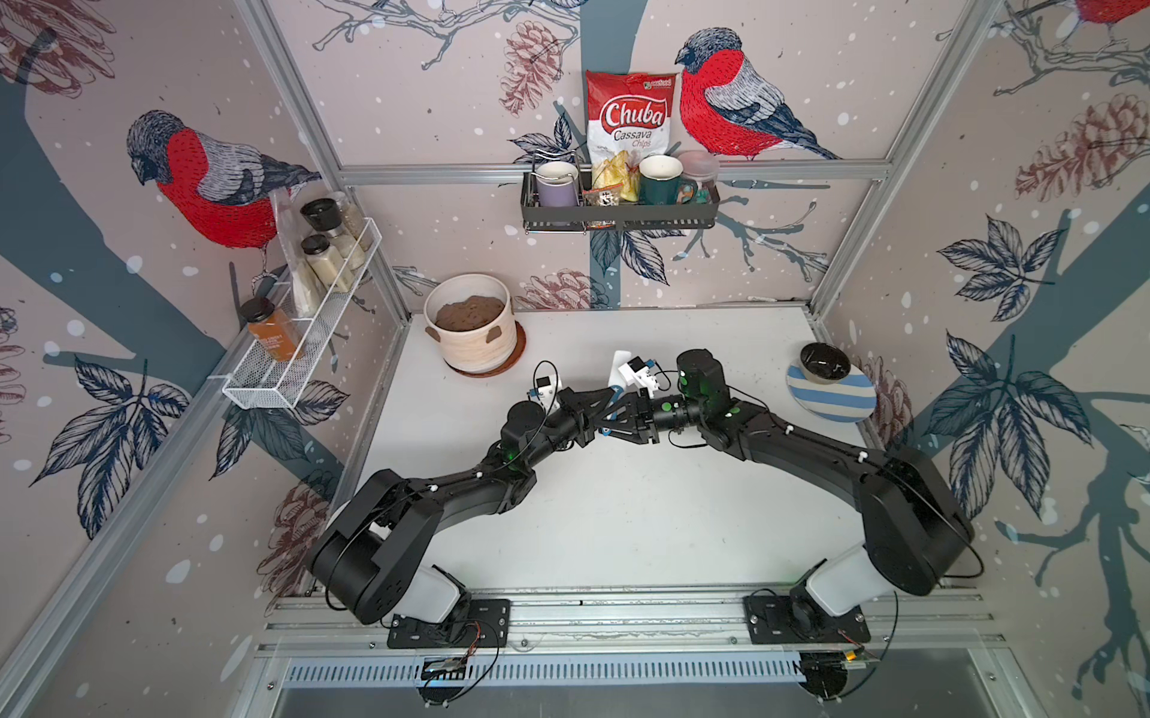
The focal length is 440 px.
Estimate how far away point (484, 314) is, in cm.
107.9
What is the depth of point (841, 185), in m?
1.021
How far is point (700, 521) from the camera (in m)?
0.868
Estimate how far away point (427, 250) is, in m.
1.122
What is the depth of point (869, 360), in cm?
106.0
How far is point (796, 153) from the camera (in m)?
0.958
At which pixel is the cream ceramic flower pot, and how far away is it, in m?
(471, 318), 1.068 m
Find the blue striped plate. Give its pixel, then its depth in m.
(853, 397), 1.037 m
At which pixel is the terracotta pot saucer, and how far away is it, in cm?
(521, 337), 114.5 cm
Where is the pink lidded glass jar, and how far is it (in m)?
(700, 166), 0.862 m
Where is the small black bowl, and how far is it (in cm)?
(822, 362), 108.6 cm
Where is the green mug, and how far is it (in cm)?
(660, 176), 81.0 cm
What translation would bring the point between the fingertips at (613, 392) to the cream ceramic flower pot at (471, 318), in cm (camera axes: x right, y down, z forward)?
-33.4, -15.4, 26.1
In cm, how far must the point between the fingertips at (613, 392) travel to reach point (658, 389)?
9.0
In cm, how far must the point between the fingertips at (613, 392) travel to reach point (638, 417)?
11.1
